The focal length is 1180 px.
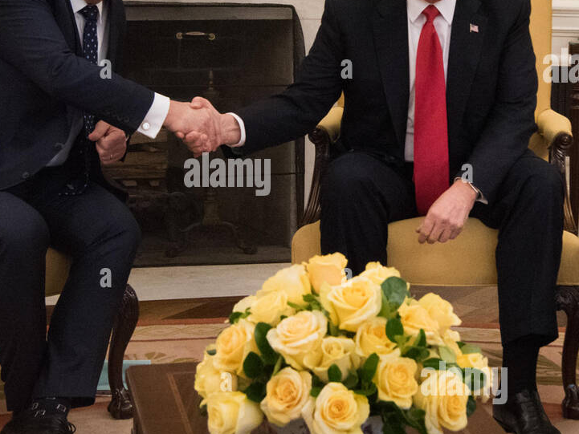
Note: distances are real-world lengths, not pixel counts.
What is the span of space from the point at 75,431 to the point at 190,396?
966 millimetres

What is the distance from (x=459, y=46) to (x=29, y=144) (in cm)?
102

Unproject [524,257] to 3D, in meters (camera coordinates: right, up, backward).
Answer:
(0.51, -0.09, -2.60)

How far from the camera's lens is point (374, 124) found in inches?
111

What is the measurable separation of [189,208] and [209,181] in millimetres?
124

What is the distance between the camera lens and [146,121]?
2.63 m

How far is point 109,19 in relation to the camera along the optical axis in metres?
2.77

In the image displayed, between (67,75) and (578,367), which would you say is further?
(578,367)

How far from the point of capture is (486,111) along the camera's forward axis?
2.81m

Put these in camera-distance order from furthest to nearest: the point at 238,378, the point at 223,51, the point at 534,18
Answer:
1. the point at 223,51
2. the point at 534,18
3. the point at 238,378

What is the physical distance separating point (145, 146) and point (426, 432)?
2863 millimetres

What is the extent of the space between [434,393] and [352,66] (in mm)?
1451

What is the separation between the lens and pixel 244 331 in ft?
5.04

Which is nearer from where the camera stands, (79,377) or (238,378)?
(238,378)

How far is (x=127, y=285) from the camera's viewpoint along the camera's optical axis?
2663 millimetres

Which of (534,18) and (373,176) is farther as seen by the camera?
(534,18)

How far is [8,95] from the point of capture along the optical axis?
8.47 ft

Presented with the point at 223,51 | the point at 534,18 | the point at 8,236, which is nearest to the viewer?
the point at 8,236

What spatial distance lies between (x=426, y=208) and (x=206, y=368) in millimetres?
1263

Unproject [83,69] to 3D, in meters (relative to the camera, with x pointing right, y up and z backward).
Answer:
(-0.45, 0.32, -2.55)

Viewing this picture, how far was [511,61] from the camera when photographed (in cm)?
281

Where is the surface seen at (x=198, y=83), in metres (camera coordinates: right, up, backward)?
(-0.32, 0.48, -4.19)

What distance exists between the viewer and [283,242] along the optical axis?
440 centimetres
